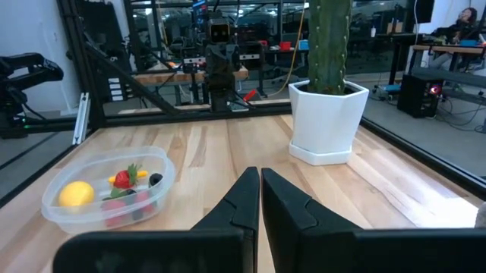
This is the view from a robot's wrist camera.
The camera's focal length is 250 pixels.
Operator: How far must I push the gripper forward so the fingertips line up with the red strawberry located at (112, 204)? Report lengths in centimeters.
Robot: 16.4 centimeters more.
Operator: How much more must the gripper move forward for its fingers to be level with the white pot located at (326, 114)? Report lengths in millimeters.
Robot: Approximately 320 millimeters.
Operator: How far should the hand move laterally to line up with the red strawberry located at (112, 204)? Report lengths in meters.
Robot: That's 0.175 meters left.
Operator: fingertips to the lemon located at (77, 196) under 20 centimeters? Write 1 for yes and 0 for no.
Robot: 0
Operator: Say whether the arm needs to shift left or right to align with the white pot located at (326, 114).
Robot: Right, judging by the image.
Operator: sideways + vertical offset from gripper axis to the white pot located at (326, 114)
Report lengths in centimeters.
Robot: Move 13.6 centimeters right and 6.0 centimeters down.
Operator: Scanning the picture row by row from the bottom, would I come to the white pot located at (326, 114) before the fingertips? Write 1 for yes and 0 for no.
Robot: 0.
